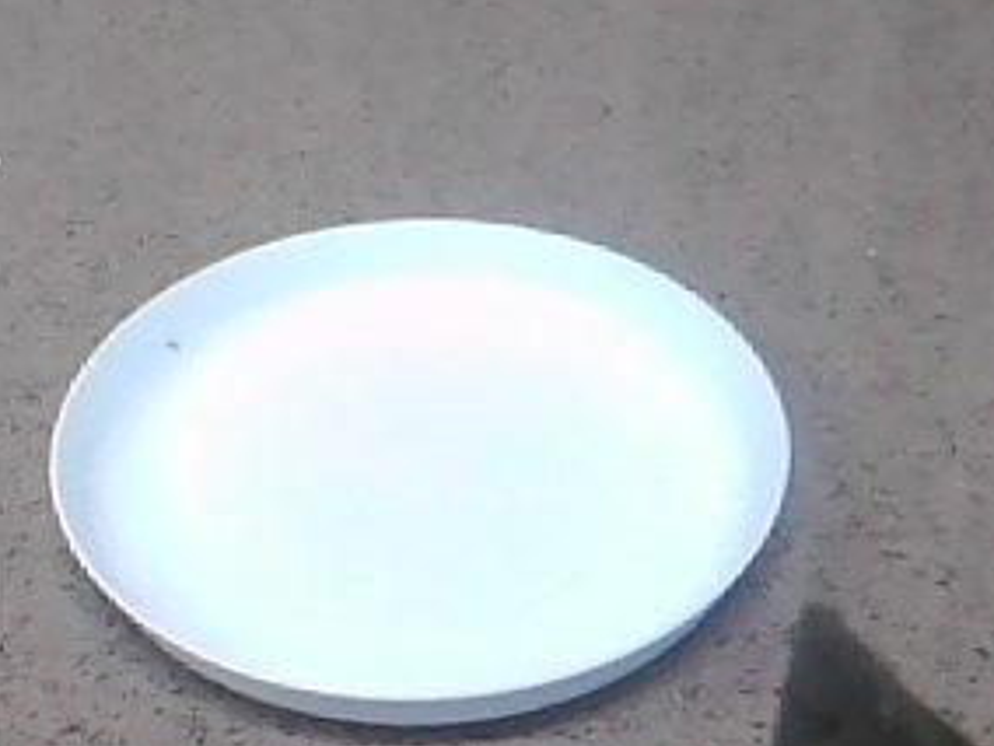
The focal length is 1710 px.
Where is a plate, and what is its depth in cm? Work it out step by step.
Location: (411, 474)
Edge pixels: (50, 472), (785, 472)
Apparent size = 785 − 50 = 735 px
True size ≈ 17.9 cm
Distance = focal length × true size ÷ apparent size = 1710 × 17.9 ÷ 735 = 41.6 cm
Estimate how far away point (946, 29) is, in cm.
62.2
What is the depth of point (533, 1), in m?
0.66
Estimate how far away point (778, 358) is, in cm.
47.7
